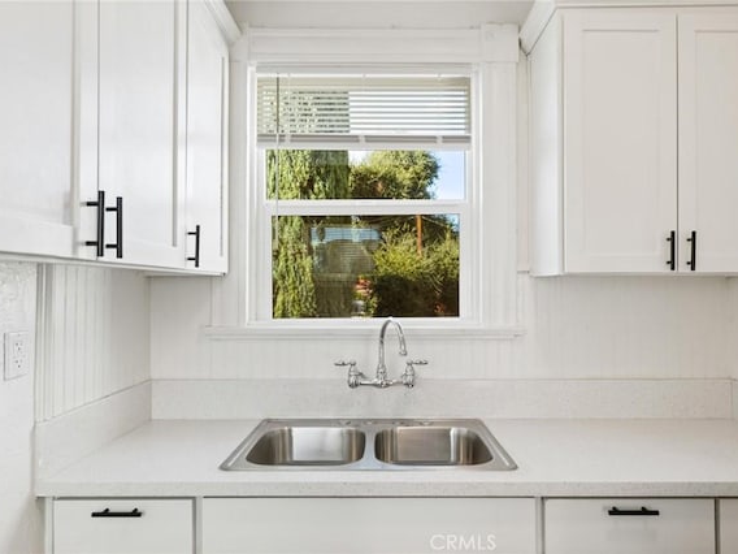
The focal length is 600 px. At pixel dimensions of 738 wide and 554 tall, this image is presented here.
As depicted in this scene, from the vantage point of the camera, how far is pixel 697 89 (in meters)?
1.89

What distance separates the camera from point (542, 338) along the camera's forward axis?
2.25 m

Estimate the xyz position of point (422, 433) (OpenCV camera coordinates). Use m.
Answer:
(0.19, 0.56, 2.14)

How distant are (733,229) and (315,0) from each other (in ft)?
5.27

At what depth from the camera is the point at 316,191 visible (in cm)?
242

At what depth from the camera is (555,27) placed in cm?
192

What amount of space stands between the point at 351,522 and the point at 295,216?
1259mm

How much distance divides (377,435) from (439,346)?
0.41 m

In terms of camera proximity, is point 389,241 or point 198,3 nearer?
point 198,3

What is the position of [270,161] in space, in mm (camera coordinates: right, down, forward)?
(-395, -463, 2423)

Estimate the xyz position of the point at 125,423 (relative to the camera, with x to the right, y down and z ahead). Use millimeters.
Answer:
(-820, 492, 2036)

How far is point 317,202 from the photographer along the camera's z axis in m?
2.42

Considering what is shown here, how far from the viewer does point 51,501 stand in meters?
1.54

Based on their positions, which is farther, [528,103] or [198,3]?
[528,103]

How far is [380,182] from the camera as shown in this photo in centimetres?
242

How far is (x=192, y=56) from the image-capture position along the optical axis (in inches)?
69.5

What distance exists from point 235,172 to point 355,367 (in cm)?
86

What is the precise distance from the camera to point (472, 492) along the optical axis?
153 centimetres

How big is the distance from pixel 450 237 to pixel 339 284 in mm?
483

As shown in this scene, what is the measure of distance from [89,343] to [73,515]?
49cm
